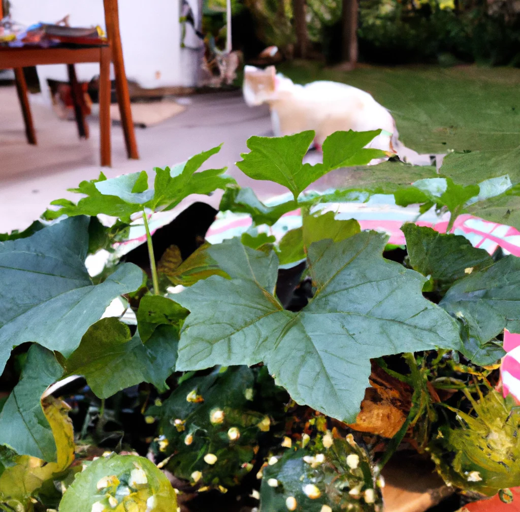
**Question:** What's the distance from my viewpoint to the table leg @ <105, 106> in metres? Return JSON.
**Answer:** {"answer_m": 2.91}

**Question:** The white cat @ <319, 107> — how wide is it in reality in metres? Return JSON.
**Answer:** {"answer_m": 0.15}

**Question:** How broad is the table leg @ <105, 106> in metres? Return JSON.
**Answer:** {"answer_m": 0.04}

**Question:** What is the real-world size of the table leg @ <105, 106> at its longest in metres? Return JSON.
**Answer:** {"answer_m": 0.46}

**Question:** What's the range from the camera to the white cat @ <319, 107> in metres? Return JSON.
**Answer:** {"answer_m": 1.76}

